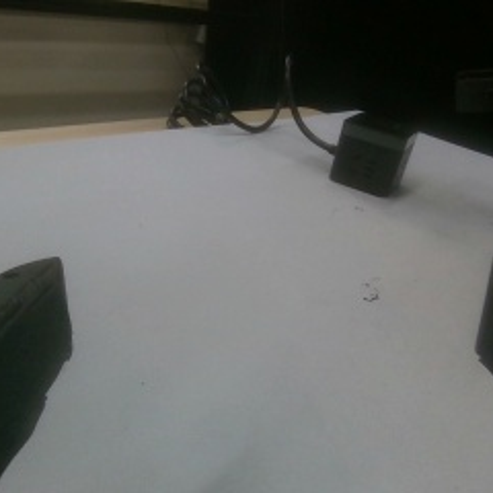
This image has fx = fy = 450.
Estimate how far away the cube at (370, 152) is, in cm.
39.4
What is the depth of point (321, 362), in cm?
21.4
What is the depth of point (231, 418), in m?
0.179
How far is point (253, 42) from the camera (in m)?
1.220
